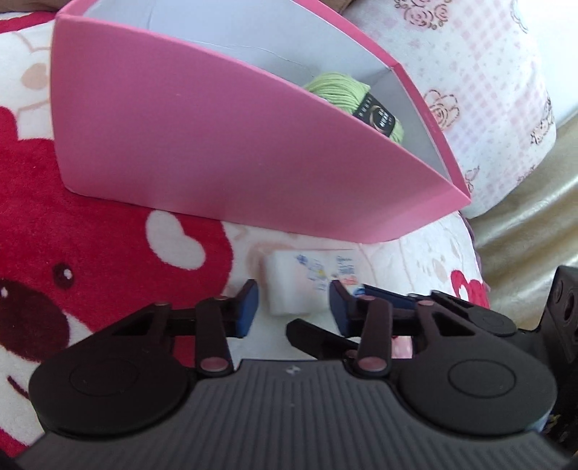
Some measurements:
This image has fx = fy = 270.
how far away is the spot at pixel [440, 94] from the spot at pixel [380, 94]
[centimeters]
Just about 12.3 centimeters.
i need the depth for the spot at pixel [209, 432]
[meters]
The spot at pixel [209, 432] sits about 0.039 meters away.
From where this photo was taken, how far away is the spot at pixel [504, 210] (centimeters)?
The depth is 65.0 centimeters.
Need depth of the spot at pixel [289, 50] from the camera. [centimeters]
Looks like 25.4 centimeters.
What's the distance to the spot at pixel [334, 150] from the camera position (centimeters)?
It's 11.9 centimeters away.
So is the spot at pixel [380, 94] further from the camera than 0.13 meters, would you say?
Yep
